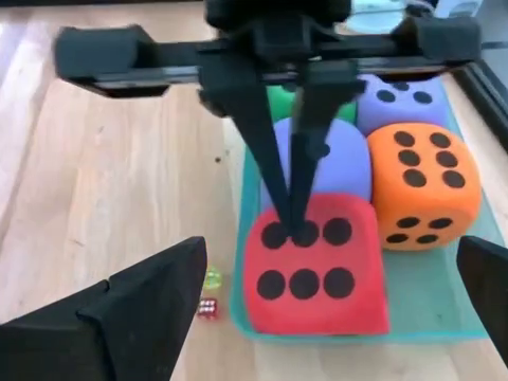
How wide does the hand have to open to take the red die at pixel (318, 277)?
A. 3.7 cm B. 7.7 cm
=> B
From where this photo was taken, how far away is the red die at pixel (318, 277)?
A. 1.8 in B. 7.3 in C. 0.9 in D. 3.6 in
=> B
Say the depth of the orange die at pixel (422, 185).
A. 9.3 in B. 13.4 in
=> A
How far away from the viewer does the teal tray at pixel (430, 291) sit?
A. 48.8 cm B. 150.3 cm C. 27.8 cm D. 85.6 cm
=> C
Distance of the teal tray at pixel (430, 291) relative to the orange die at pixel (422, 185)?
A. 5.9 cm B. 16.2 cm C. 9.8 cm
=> C
